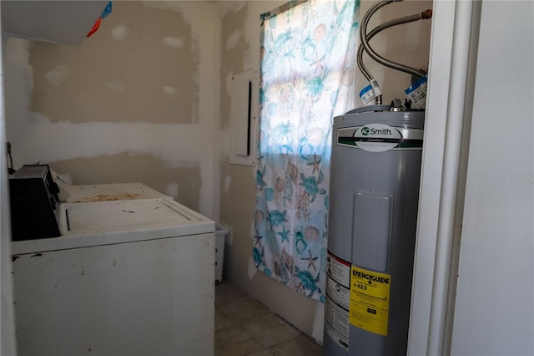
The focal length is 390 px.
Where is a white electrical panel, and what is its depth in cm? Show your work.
Position in the image: (244, 118)
Opposite edges: (242, 164), (246, 71)
Apparent size = √((246 - 242)² + (164 - 71)²) = 93 px
True size ≈ 54.0 cm
Distance = focal length · true size / apparent size = 390 · 54.0 / 93 = 226.5 cm
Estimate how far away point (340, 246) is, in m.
1.168
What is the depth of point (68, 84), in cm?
216.7
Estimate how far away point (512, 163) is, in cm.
68.0
